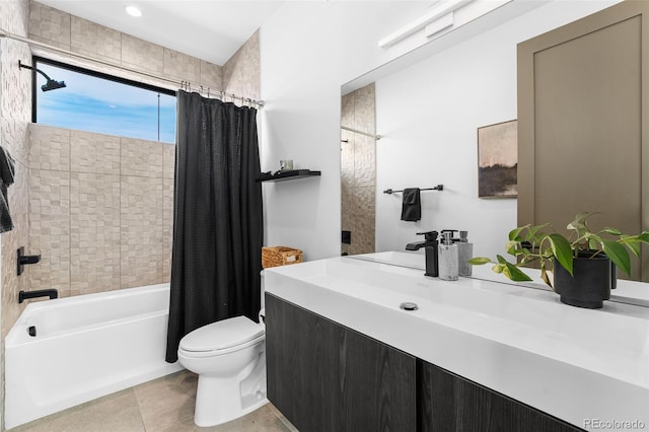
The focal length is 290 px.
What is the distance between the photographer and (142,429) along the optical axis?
5.15 ft

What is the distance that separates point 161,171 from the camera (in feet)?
8.84

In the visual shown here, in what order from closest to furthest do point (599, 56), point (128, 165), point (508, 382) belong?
point (508, 382) < point (599, 56) < point (128, 165)

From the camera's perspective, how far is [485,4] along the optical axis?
3.53 ft

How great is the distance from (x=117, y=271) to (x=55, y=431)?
119cm

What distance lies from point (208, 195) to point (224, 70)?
1.67 metres

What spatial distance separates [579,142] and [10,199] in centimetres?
270

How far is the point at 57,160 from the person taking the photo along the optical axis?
7.31ft

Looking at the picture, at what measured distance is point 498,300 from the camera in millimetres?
888

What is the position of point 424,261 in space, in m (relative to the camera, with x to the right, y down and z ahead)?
(0.45, 0.20, 1.29)

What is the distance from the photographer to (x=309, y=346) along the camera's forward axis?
42.7 inches

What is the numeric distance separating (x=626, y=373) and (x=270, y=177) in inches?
74.3

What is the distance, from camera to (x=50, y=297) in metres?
2.04

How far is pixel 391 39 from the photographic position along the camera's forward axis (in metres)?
1.35

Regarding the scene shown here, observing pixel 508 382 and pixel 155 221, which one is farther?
pixel 155 221

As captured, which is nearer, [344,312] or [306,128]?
[344,312]

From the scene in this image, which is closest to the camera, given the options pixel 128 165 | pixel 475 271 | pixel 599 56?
pixel 599 56

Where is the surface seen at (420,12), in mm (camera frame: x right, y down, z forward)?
(421, -893, 1272)

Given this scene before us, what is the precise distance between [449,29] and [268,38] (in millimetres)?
1663

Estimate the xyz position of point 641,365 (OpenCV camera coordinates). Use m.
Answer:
(0.56, 0.26, 0.51)

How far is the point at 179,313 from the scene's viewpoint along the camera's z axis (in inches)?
81.6

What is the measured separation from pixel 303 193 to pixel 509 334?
1.54 metres

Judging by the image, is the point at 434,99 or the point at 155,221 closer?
the point at 434,99
